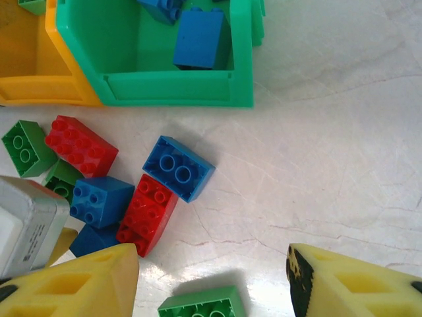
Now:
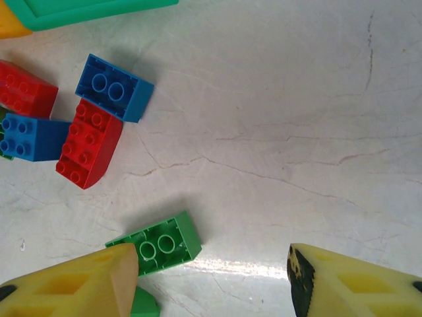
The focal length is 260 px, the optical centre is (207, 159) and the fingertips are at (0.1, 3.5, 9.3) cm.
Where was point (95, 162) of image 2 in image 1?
[155, 234]
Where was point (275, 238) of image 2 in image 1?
out of view
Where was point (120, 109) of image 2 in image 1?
[186, 191]
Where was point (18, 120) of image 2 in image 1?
[90, 190]
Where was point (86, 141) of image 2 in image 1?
[149, 215]
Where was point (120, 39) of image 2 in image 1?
[185, 118]
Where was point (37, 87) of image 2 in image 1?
[104, 151]
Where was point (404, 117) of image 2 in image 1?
out of view
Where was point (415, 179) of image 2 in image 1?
out of view
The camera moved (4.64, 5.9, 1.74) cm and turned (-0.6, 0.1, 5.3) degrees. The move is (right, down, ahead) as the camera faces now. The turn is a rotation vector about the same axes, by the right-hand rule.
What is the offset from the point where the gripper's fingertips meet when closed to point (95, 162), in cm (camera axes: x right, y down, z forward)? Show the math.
Same point in image 1: (155, 234)
Lens distortion: small
Corrected for the turn = (155, 234) rotated by (0.6, -0.1, -5.3) degrees = (162, 236)
Shift in y = 236 - 162 = 74 px
Pixels from centre = 236 - 159 = 77 px
Depth = (focal length * move down - pixels from centre * move ahead) / shift = (260 * 5.9 - 77 * 1.74) / 74 = (1534 - 133.98) / 74 = 1400.02 / 74 = 18.9 cm
Right of the camera = (x - centre x) * depth / focal length = (95 - 207) * 18.9 / 260 = -8.1 cm
Down from the camera = (y - centre y) * depth / focal length = (162 - 159) * 18.9 / 260 = 0.2 cm
From the fingertips = (right, down, depth) - fingertips = (-8.1, 0.2, 18.9) - (0.1, 3.5, 9.3) = (-8.2, -3.3, 9.6) cm
Would the fingertips close on that exact spot? no
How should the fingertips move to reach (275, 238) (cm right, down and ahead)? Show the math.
Same point in image 1: out of view, so can't triangulate
Depth: about 17.6 cm
Right of the camera = (x - centre x) * depth / focal length = (275 - 207) * 17.6 / 260 = 4.6 cm
Down from the camera = (y - centre y) * depth / focal length = (238 - 159) * 17.6 / 260 = 5.3 cm
From the fingertips = (right, down, depth) - fingertips = (4.6, 5.3, 17.6) - (0.1, 3.5, 9.3) = (4.5, 1.8, 8.3) cm
Would the fingertips close on that exact spot? no
